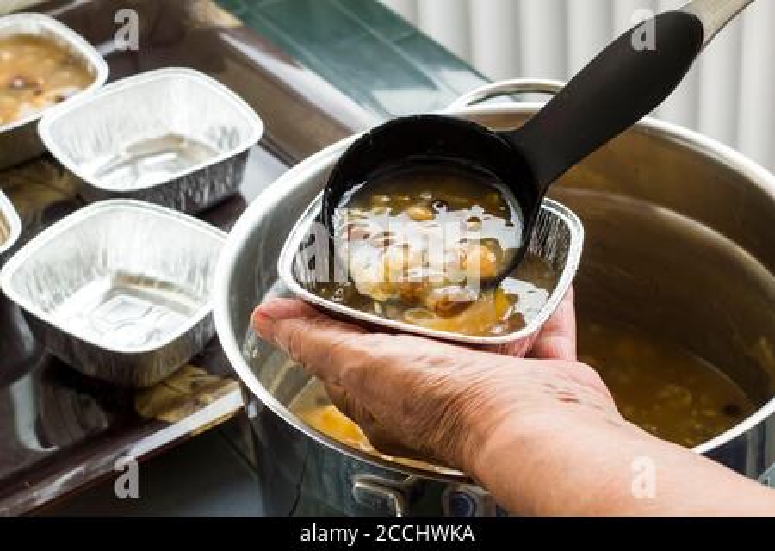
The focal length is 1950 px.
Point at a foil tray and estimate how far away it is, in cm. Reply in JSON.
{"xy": [543, 245], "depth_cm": 95.4}
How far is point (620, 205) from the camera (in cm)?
107.9
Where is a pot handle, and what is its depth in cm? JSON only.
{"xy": [507, 92], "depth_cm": 105.0}
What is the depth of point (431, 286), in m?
0.92
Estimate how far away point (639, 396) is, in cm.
105.0
